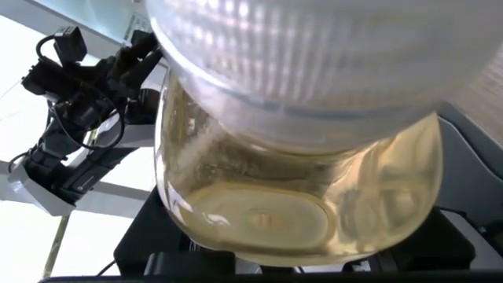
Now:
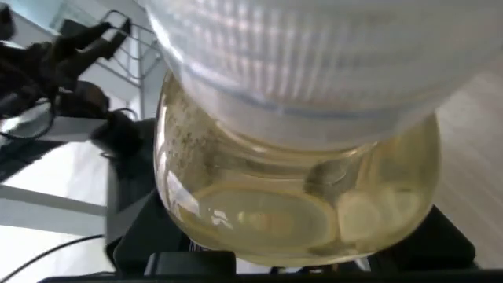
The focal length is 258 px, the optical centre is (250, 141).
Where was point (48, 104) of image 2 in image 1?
[118, 115]
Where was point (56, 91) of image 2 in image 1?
[125, 101]
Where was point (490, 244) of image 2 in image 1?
out of view
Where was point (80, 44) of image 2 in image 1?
[141, 53]
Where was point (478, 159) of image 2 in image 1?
out of view
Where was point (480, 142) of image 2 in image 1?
out of view
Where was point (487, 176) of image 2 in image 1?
out of view
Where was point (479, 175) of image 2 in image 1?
out of view
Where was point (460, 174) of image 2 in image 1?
out of view
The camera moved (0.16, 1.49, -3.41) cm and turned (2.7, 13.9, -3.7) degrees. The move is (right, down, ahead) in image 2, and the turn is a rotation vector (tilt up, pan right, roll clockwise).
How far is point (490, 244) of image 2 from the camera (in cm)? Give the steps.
Same point in image 1: out of view, so can't triangulate
Estimated depth ≈ 23.4 cm
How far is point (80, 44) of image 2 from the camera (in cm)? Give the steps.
Same point in image 1: (141, 53)
Lens distortion: small
With the camera's turn undone = (141, 53) rotated by (-2.7, -13.9, 3.7) degrees = (67, 45)
Parallax in x = 67 − 80 = -13 px
Pixels from centre = 67 − 250 = -183 px
Depth = (focal length × move right − pixels from centre × move ahead) ÷ parallax = (258 × 0.16 − (-183) × (-3.41)) ÷ (-13) = (41.28 − 624.03) ÷ (-13) = -582.75 ÷ (-13) = 44.8 cm
